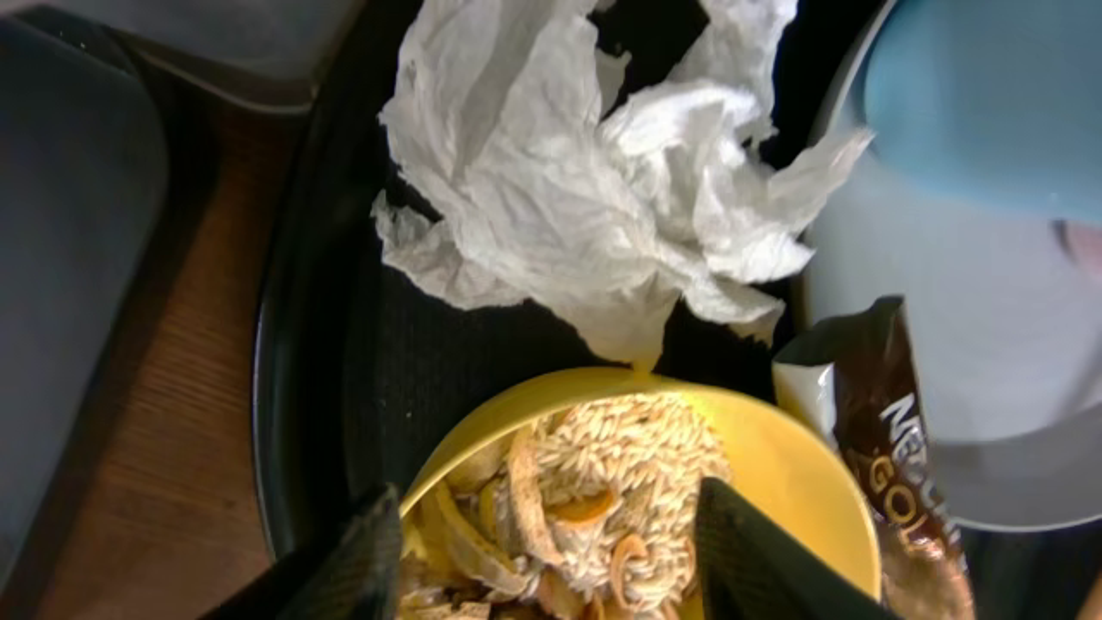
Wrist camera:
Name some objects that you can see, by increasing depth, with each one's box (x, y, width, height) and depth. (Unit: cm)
1. crumpled white tissue: [374, 0, 496, 369]; 10.2 cm
2. light blue cup: [863, 0, 239, 224]; 10.3 cm
3. crumpled white tissue: [670, 0, 127, 143]; 11.0 cm
4. gray plastic container: [0, 19, 167, 570]; 12.3 cm
5. brown coffee sachet: [773, 298, 202, 322]; 12.5 cm
6. black tray: [253, 0, 625, 556]; 14.5 cm
7. white bowl: [802, 2, 300, 528]; 17.8 cm

